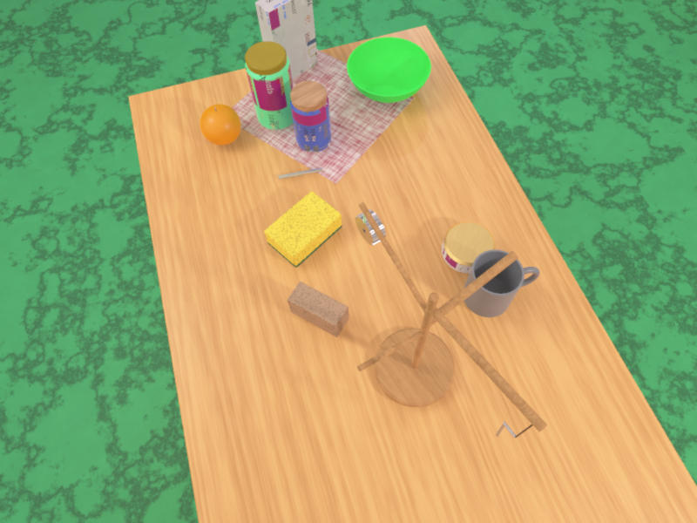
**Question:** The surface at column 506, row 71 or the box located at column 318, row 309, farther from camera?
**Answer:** The surface at column 506, row 71.

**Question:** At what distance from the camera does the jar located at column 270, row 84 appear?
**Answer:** ~93.6 centimetres.

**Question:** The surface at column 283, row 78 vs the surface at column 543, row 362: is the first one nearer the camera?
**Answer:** Nope.

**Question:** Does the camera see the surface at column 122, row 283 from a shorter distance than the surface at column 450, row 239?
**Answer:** Nope.

